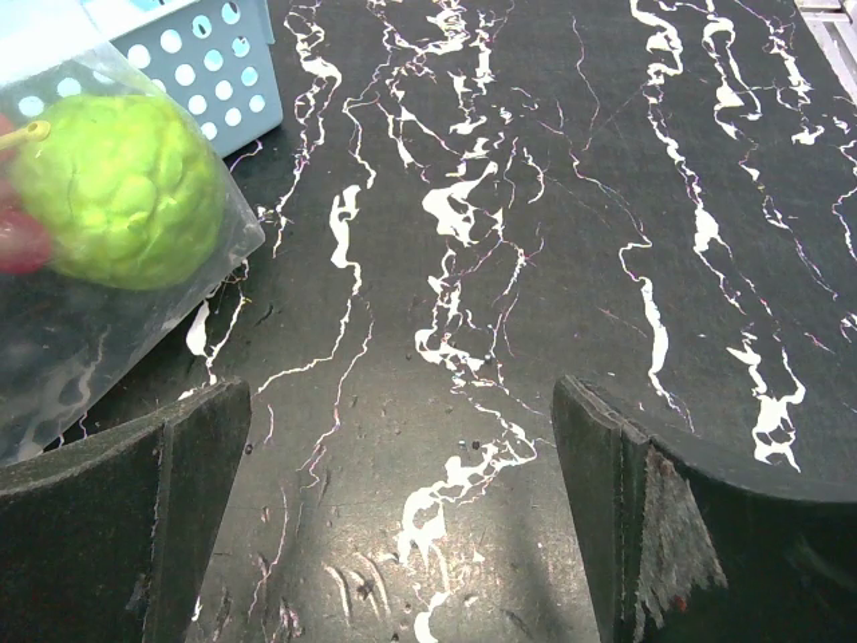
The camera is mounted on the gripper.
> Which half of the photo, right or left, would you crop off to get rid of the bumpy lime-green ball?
Left.
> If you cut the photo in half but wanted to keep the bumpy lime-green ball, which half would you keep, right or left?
Left.
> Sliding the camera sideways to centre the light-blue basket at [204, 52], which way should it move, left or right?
Left.
